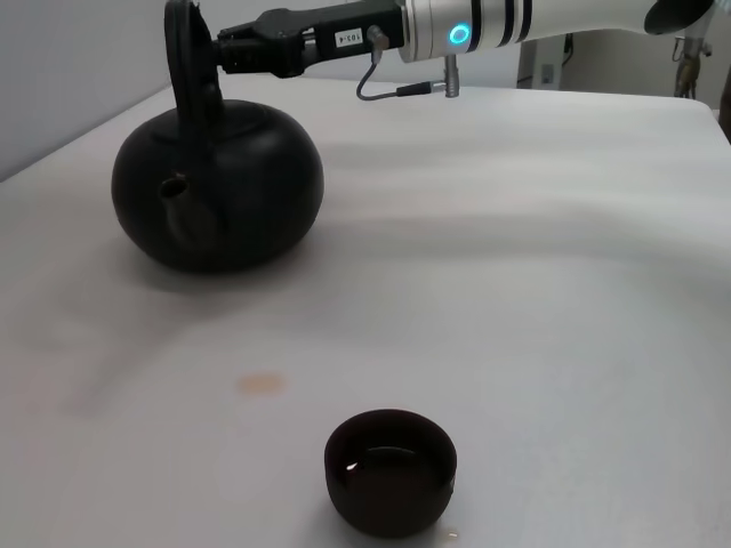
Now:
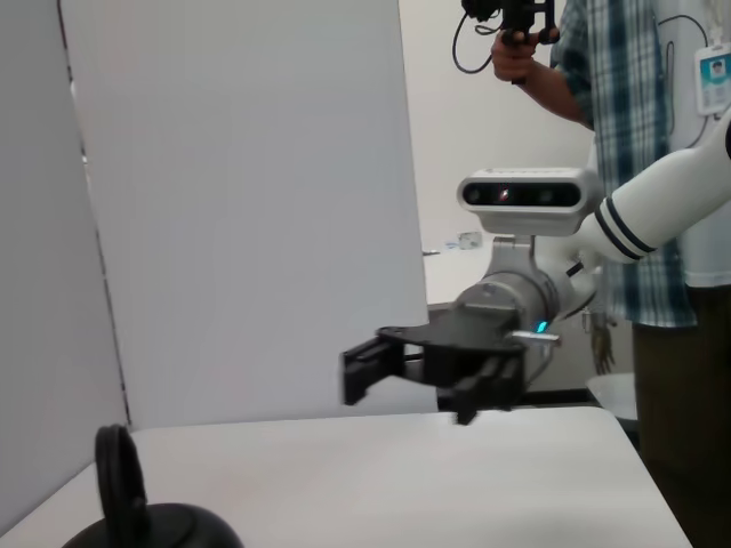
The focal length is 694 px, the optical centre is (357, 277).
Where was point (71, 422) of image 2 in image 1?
[133, 47]
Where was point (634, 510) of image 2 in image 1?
[715, 193]
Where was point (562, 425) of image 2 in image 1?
[651, 113]
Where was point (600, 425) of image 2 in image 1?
[692, 117]
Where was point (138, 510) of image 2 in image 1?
[212, 96]
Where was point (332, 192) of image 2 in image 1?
out of view
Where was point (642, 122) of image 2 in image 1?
out of view
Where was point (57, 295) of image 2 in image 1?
out of view
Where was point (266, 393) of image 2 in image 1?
hidden
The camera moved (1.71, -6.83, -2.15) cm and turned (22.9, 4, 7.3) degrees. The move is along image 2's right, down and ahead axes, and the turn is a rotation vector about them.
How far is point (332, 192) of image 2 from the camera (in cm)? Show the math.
Match in image 1: out of view, so can't triangulate
Depth by eye ~ 84.8 cm
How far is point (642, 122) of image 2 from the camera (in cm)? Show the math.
Match in image 1: out of view, so can't triangulate
Depth by eye ~ 103.9 cm
